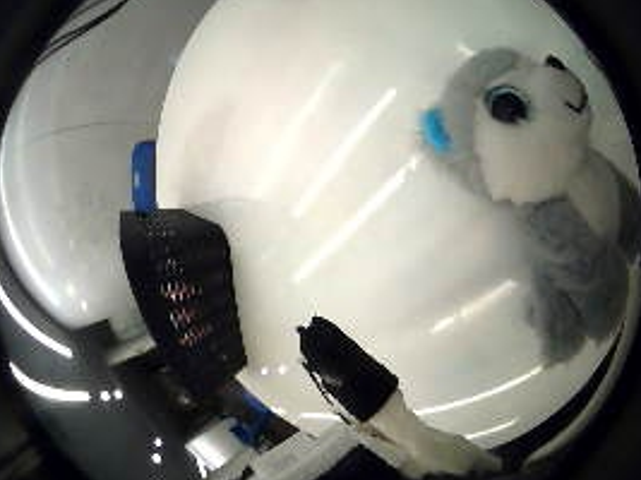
The image puts the point at (363, 109) at a depth of 0.107 meters.
The point at (392, 116) appears at a camera distance of 0.098 meters.
The difference in camera distance, the point at (195, 102) minus the point at (466, 296), is 0.144 meters.
